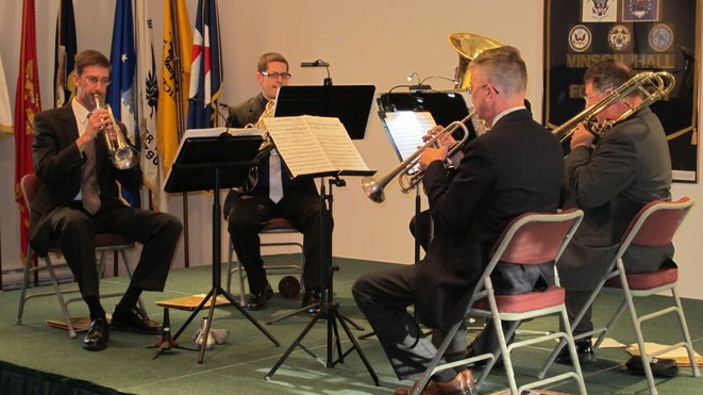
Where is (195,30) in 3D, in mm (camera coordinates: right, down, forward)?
(-1238, -1322, 7880)

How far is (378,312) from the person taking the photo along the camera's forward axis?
4.00 meters

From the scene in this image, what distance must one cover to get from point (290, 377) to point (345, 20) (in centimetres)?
437

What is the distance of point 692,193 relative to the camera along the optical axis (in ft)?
21.1

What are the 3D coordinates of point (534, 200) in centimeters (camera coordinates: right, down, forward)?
(68, 1, 369)

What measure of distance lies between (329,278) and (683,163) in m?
2.98

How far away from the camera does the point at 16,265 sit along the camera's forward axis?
728cm

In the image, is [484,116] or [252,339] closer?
[484,116]

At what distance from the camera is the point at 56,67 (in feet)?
23.4

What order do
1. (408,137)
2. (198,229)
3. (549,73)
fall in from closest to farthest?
(408,137), (549,73), (198,229)

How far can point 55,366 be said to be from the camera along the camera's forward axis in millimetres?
4581

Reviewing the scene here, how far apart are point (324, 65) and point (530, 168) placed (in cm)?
177

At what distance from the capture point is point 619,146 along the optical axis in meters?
4.42

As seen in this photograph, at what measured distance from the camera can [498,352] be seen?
3.86 metres

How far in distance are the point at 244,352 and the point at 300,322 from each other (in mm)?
782

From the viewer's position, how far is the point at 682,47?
20.9 feet

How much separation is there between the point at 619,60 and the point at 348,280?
2.41 m

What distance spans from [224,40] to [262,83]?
2.50m

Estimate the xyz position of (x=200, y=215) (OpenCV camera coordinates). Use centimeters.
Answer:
(-129, 15, 850)

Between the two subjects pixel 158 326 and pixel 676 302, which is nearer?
pixel 676 302

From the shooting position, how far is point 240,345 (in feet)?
16.7

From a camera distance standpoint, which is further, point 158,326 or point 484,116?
point 158,326

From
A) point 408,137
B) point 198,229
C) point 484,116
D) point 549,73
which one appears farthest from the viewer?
point 198,229
